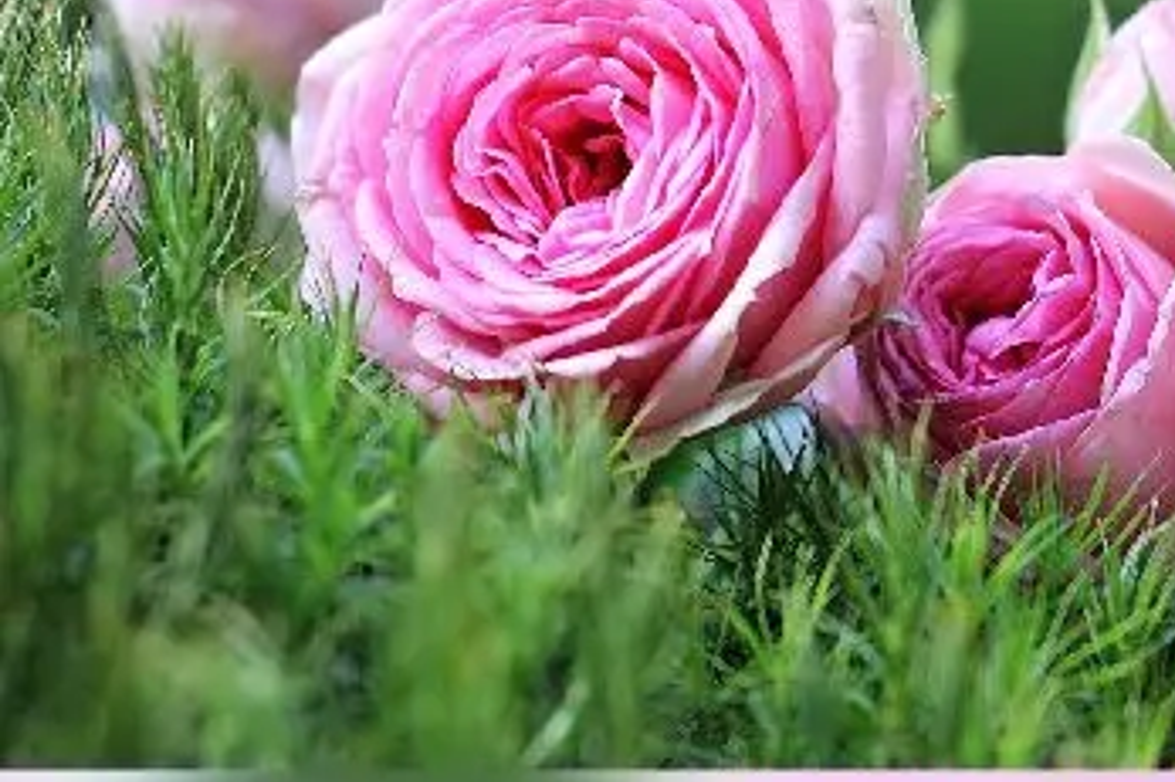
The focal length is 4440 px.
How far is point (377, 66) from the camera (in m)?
0.41
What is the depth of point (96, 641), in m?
0.35
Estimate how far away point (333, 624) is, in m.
0.36
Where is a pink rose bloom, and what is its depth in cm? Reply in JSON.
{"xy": [621, 143], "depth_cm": 40.5}
